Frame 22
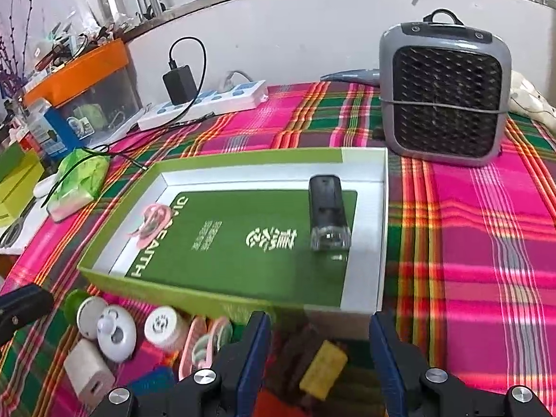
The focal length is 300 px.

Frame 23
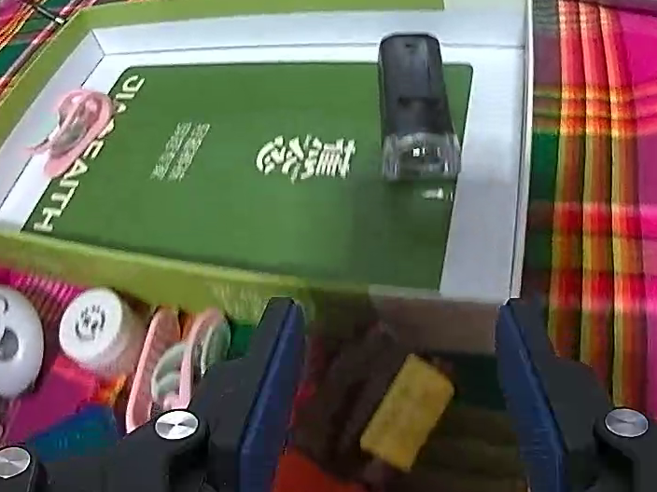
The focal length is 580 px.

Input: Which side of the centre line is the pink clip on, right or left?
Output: left
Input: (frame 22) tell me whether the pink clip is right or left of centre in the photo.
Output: left
